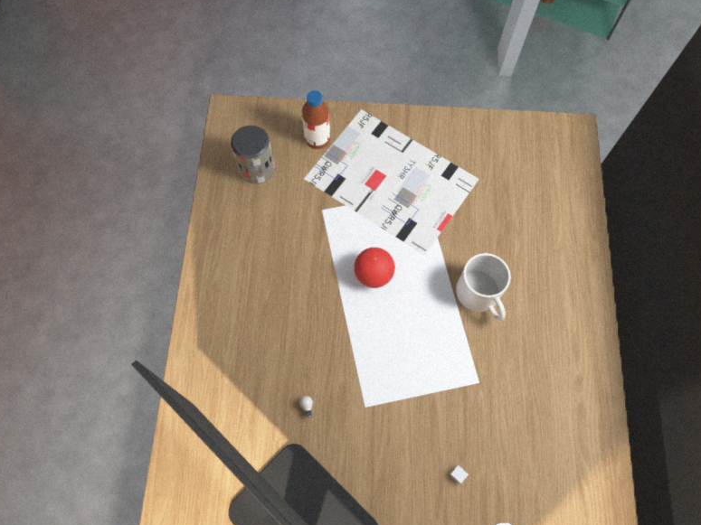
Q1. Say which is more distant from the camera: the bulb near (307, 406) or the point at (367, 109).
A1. The farther one is the point at (367, 109).

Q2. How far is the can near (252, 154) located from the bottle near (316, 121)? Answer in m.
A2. Estimated: 0.14 m.

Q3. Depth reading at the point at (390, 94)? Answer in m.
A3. The depth is 2.50 m.

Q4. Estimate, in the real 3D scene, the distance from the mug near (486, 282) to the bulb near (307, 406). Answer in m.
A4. Around 0.42 m, point to point.

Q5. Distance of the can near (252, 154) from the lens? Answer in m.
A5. Looks like 1.24 m.

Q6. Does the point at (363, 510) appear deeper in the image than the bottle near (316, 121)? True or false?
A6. false

